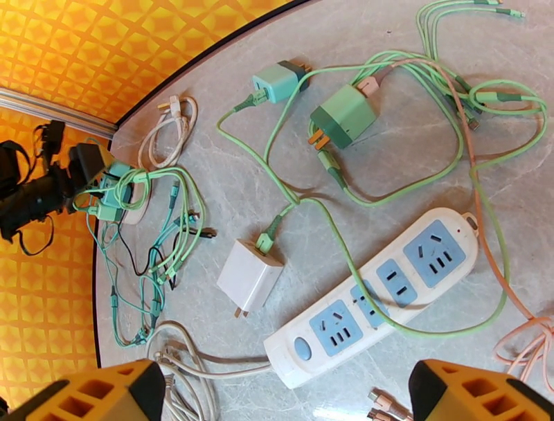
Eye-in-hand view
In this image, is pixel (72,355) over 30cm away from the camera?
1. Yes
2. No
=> 1
